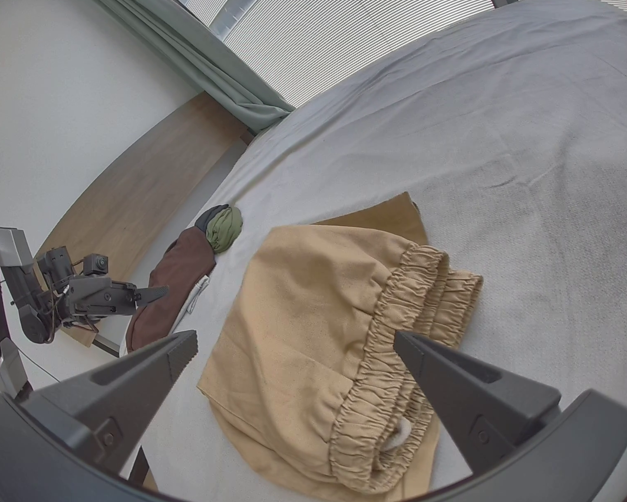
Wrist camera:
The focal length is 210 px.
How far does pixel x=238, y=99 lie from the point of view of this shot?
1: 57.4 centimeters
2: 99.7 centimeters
2
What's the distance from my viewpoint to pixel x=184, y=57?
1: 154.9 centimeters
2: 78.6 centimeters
2
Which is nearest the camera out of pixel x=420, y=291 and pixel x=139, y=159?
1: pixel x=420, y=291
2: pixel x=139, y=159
1
